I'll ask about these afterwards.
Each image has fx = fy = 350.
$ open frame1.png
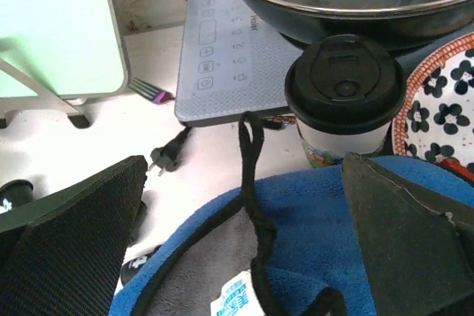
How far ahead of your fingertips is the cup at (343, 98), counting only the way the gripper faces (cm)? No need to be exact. 8 centimeters
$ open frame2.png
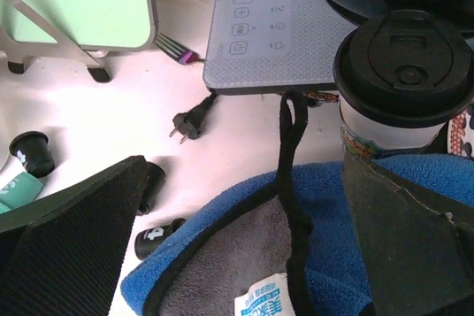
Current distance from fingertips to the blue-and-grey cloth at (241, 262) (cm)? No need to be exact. 8 centimeters
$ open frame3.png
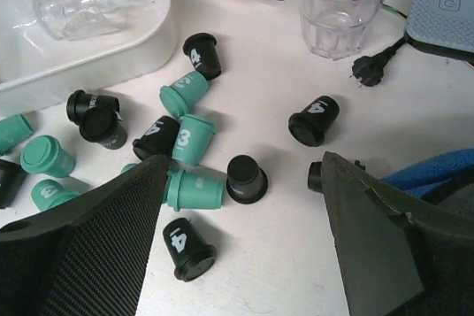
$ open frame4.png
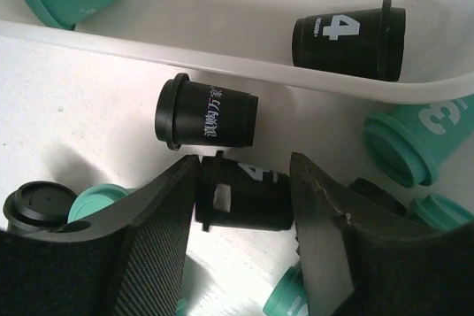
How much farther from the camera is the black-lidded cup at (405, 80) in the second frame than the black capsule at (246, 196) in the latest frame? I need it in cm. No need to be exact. 7 centimeters
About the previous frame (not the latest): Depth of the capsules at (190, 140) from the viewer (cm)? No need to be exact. 31 centimeters
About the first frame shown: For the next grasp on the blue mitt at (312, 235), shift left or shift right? Right
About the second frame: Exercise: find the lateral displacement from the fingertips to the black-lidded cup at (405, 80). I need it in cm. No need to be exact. Right: 10 centimeters
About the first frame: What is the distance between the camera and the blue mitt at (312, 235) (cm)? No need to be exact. 23 centimeters
